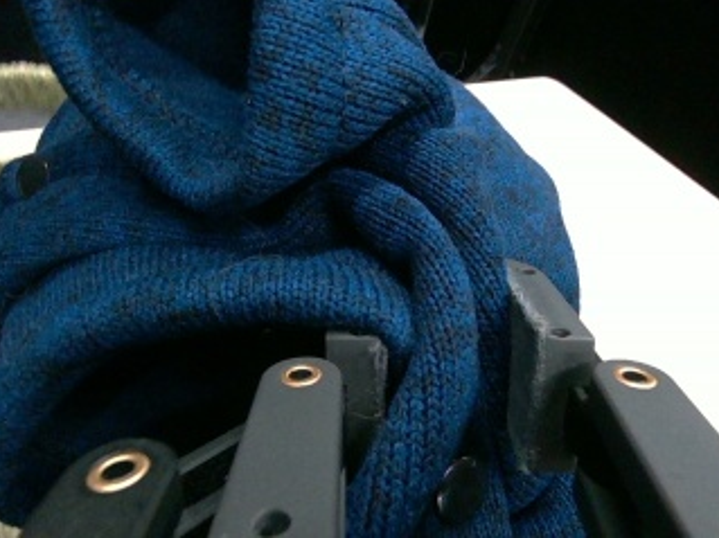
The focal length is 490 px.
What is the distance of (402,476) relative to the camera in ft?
0.234

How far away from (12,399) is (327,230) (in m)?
0.059

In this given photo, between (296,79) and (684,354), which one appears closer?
(296,79)

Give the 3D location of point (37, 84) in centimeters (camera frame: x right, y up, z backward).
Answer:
(-15.9, 9.2, -25.3)

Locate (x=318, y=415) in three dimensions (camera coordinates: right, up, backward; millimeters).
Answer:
(-5, -19, -63)

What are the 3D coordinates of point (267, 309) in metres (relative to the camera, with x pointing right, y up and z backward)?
(-0.015, -0.006, -0.079)

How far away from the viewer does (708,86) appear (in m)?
1.196

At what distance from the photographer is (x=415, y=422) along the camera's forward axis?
0.073 meters

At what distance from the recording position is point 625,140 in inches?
24.84

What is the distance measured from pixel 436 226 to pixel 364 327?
0.021 m

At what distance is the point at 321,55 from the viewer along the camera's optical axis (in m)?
0.078

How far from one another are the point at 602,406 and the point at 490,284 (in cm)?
2.8

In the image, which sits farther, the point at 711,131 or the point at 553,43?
the point at 553,43

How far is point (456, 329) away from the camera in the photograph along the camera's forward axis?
76 mm

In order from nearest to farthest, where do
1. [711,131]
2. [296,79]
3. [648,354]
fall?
[296,79], [648,354], [711,131]

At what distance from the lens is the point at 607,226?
487 mm

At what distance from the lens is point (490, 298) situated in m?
0.084

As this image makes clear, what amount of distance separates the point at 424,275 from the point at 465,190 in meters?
0.018

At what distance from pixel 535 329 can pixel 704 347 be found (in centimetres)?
42.9

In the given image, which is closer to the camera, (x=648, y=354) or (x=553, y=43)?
(x=648, y=354)

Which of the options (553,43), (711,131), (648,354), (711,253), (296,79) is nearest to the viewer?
(296,79)

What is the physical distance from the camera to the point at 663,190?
56.7 centimetres
